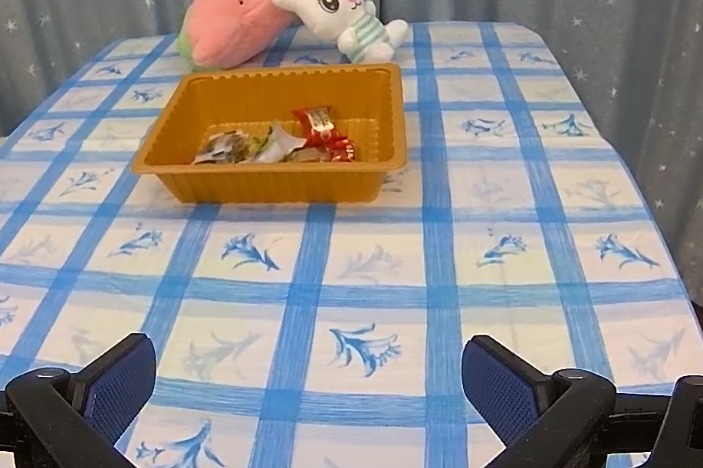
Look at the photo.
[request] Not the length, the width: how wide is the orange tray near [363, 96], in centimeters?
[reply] Around 27.0 cm across.
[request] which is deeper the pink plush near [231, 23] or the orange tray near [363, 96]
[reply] The more distant is the pink plush.
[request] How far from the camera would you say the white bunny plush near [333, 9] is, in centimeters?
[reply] The white bunny plush near [333, 9] sits about 75.3 cm away.
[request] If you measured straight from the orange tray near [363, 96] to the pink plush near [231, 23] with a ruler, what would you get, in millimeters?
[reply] Roughly 246 mm in a straight line.
